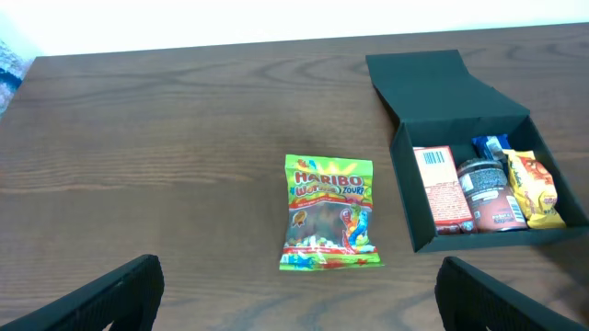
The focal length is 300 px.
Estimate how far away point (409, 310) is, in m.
0.398
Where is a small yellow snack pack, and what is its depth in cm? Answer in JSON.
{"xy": [530, 177], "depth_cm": 40.0}
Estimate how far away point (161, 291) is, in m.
0.098
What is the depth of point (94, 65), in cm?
66.6
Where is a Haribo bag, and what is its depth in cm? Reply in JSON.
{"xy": [329, 182], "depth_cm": 46.3}
